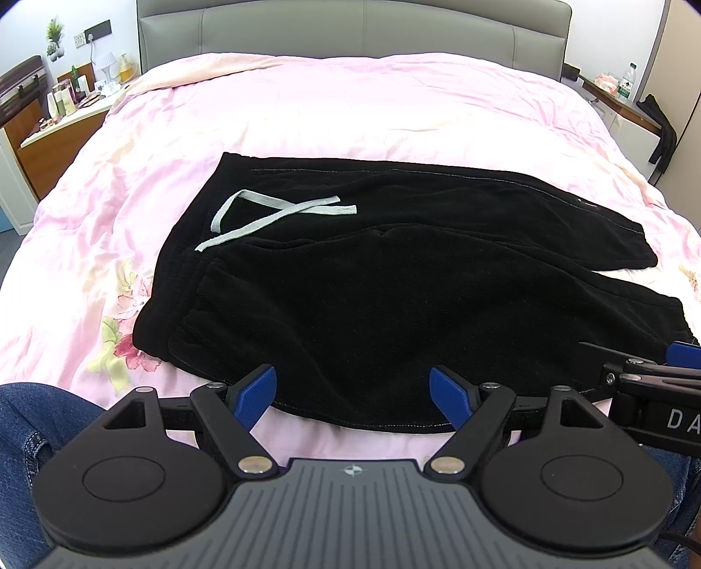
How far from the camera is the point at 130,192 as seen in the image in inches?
18.07

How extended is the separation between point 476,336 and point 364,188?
0.950ft

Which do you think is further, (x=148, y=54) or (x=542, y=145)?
(x=148, y=54)

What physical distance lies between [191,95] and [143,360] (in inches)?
32.26

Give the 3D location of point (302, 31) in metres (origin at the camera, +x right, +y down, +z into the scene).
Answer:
(-0.193, -0.974, 0.933)

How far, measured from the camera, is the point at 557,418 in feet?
0.231

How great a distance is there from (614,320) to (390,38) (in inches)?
46.69

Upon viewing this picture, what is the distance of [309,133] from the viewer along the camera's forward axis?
595mm

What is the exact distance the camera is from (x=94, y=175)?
1.535ft

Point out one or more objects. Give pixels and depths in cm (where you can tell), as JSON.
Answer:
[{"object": "water bottle", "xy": [627, 81]}, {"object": "hanging dark garment", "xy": [667, 130]}, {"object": "nightstand", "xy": [64, 146]}, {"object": "grey headboard", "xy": [351, 30], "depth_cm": 94.0}, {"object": "pink floral bed cover", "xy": [306, 109], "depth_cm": 66.2}, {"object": "grey drawstring", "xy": [285, 211], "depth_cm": 44.3}]

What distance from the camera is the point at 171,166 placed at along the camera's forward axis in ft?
1.656

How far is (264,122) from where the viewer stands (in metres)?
0.613

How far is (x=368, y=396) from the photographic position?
0.950 ft

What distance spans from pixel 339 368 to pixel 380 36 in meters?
1.223

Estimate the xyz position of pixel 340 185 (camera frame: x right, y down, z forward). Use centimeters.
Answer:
(-2.0, -16.1, 47.9)

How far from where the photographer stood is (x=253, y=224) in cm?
41.8

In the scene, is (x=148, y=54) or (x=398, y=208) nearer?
(x=398, y=208)

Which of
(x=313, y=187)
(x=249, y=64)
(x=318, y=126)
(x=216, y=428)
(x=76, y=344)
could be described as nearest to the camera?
(x=216, y=428)
